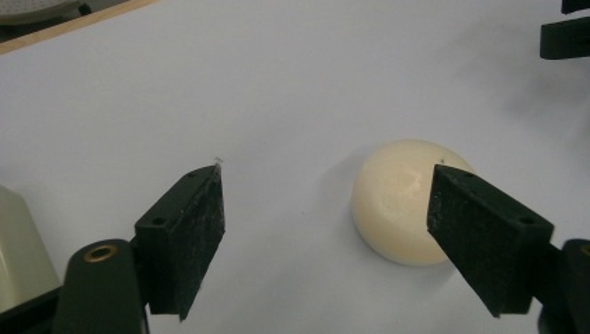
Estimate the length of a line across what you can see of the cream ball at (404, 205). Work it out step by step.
True size: about 6.5 cm
Endpoints: (389, 258), (424, 141)
Size in pixels = sqrt((424 - 389)^2 + (258 - 141)^2) = 122 px
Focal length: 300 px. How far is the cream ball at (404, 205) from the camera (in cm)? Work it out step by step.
Distance from the camera = focal length * true size / size in pixels = 300 * 6.5 / 122 = 16.0 cm
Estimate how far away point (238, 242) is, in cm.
17.2
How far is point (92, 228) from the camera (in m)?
0.18
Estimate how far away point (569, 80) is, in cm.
24.9
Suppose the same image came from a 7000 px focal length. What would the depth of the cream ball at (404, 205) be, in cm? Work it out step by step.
Distance from the camera = focal length * true size / size in pixels = 7000 * 6.5 / 122 = 373.0 cm
